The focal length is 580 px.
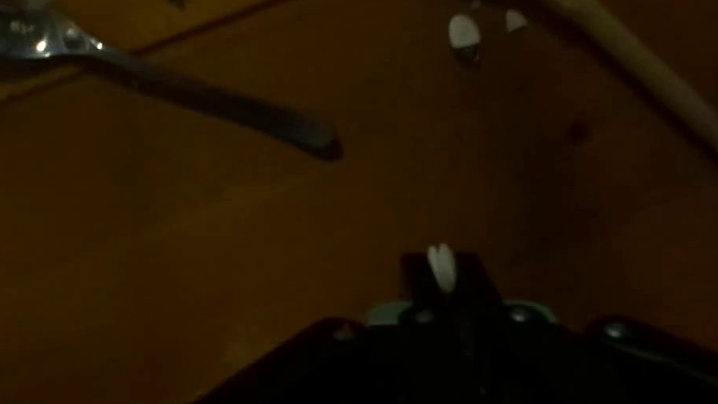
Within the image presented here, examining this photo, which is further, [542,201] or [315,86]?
[542,201]

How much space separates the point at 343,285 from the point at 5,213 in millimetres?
157

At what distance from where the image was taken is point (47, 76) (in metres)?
0.246

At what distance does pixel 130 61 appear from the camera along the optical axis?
24.3 cm

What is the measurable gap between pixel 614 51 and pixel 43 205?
0.882 ft

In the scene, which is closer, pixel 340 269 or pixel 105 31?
pixel 105 31

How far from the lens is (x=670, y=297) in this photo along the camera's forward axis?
30.5 cm

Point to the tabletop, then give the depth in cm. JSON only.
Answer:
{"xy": [270, 217], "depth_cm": 27.1}

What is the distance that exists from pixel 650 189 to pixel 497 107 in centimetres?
9.0

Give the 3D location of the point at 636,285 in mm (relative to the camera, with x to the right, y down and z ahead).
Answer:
(142, 43, 302)

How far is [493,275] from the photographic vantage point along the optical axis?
29.1 cm

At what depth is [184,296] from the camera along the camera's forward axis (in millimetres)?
271

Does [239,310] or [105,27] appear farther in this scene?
[239,310]

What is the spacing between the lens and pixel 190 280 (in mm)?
271

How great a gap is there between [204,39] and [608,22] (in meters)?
0.180

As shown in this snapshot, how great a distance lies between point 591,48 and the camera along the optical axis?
0.280 meters

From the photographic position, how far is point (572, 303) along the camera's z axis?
298mm

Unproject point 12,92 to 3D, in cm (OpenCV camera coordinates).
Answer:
(-14.9, -4.7, 24.5)
